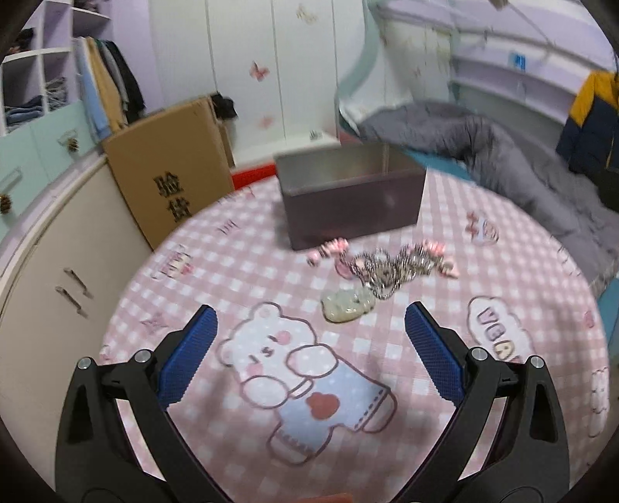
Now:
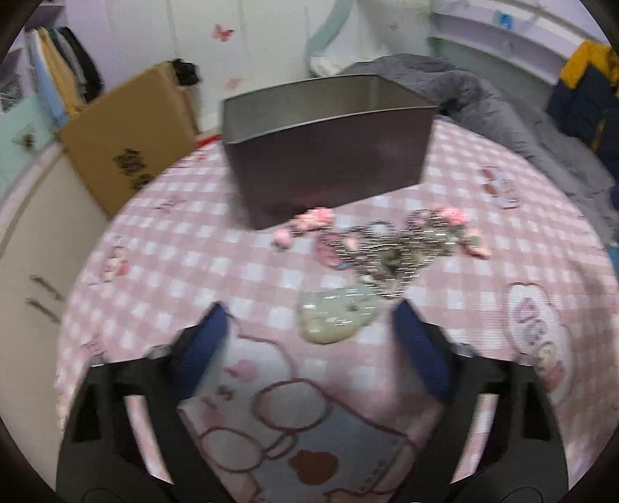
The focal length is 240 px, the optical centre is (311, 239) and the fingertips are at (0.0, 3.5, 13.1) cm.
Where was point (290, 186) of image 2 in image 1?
[321, 224]
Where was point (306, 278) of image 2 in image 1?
[328, 283]
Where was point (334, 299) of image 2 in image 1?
[346, 296]
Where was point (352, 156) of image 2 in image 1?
[364, 206]
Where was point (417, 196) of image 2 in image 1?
[410, 234]
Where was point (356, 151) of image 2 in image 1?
[367, 203]
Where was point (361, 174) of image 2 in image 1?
[370, 218]
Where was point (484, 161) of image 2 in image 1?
[472, 207]
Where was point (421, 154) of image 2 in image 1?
[417, 205]
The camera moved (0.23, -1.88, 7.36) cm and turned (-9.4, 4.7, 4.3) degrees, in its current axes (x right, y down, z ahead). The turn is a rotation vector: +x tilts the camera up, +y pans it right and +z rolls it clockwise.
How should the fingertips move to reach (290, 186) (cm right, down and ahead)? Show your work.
In image 1: (321, 224)
Lens distortion: small
Corrected for the turn = (321, 224) rotated by (9.4, -4.7, -4.3) degrees = (299, 184)
Disparity in x = 299 − 290 = 9 px, too small to triangulate
Depth by eye ≈ 14.3 cm
Right of the camera = (x − centre x) × depth / focal length = (290 − 311) × 14.3 / 240 = -1.3 cm
Down from the camera = (y − centre y) × depth / focal length = (186 − 239) × 14.3 / 240 = -3.2 cm
Offset = (right, down, depth) − fingertips = (-1.3, -3.2, 14.3) − (0.0, 3.5, 13.1) = (-1.3, -6.7, 1.2) cm
Between the fingers? no
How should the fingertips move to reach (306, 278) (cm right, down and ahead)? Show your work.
In image 1: (328, 283)
Lens distortion: small
Corrected for the turn = (328, 283) rotated by (9.4, -4.7, -4.3) degrees = (310, 242)
Disparity in y = 242 − 278 = -36 px
Pixels from centre = 242 − 239 = 3 px
Depth = (focal length × move down − pixels from centre × move ahead) / disparity = (240 × (-1.88) − 3 × 7.36) / (-36) = (-451.2 − 22.08) / (-36) = -473.28 / (-36) = 13.1 cm
Right of the camera = (x − centre x) × depth / focal length = (306 − 311) × 13.1 / 240 = -0.3 cm
Down from the camera = (y − centre y) × depth / focal length = (278 − 239) × 13.1 / 240 = 2.1 cm
Offset = (right, down, depth) − fingertips = (-0.3, 2.1, 13.1) − (0.0, 3.5, 13.1) = (-0.3, -1.4, 0.0) cm
Between the fingers? maybe
